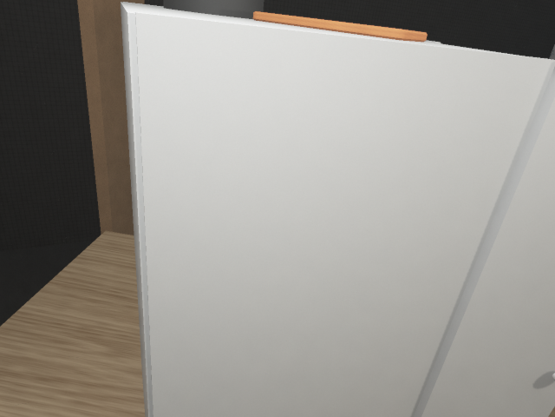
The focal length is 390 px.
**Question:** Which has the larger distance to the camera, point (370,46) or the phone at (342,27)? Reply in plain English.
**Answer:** Given point (370,46) and the phone at (342,27), the farther one from the lens is the phone at (342,27).

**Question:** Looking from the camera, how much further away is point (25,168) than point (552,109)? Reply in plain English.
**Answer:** The extra depth of point (25,168) over point (552,109) is 1847 millimetres.

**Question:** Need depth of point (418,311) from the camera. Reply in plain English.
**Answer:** Judging by eye, point (418,311) is 363 millimetres from the camera.

